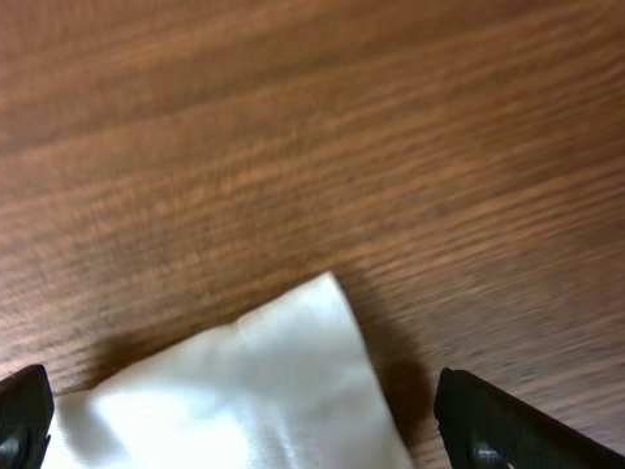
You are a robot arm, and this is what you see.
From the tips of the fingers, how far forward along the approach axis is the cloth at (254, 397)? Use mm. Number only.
7

